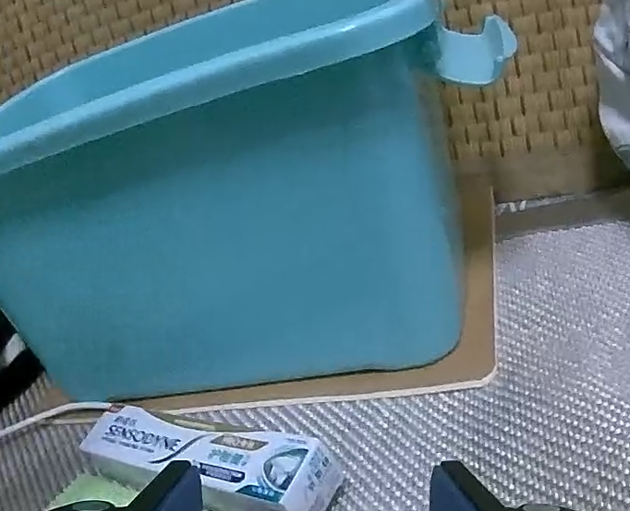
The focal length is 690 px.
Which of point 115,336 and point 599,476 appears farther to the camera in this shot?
point 115,336

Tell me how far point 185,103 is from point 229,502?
14.1 cm

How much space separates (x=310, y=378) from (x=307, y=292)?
5.2 cm

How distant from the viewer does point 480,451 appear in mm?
242

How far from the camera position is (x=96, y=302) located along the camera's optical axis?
1.000ft

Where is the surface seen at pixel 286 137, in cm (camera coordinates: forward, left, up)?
(24.2, 1.0, 4.2)

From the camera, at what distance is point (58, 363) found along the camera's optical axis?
13.27 inches

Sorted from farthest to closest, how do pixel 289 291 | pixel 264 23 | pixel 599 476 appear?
pixel 264 23 > pixel 289 291 > pixel 599 476

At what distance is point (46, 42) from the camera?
18.97 inches

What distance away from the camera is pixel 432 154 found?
270mm

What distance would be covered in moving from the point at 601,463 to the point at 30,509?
0.829ft

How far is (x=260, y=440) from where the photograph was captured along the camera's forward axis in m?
0.241

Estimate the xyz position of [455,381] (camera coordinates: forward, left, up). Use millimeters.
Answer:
(282, -59, -52)

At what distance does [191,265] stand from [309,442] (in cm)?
9.4

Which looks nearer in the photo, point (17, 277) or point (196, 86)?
point (196, 86)

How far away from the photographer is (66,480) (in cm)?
30.4

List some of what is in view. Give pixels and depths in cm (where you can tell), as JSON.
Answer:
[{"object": "green cloth", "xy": [96, 492]}, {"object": "white toothpaste box", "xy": [212, 468]}, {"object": "turquoise plastic bin", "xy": [220, 218], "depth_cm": 26.7}]

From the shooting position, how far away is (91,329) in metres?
0.317
